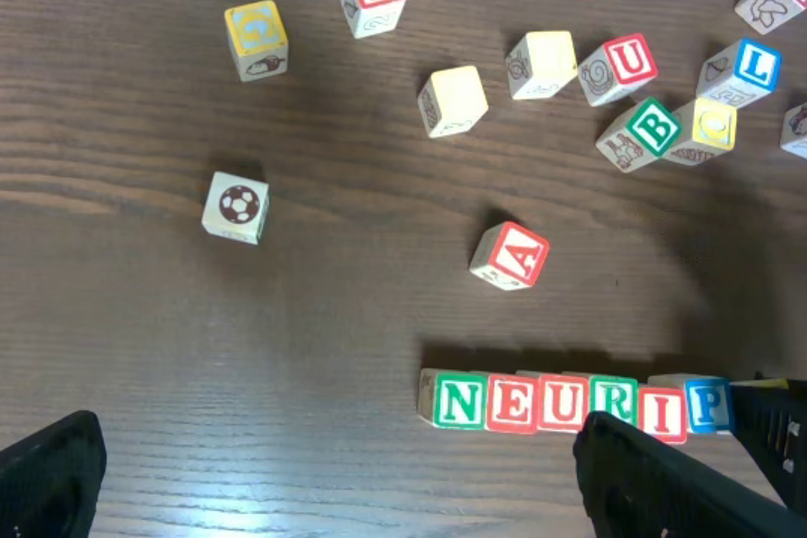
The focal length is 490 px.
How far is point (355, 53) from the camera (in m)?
0.317
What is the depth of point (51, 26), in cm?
29.7
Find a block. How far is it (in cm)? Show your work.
Position in the image: (253, 21)
Opposite edges: (230, 47), (285, 33)
Span in pixels = √((285 - 230)² + (47 - 33)²) = 57 px
Actual span ≈ 3.3 cm
Depth = focal length · actual span / span in pixels = 490 · 3.3 / 57 = 28.4 cm
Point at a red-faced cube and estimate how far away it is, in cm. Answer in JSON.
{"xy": [660, 400], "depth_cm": 27.7}
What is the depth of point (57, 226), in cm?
28.1
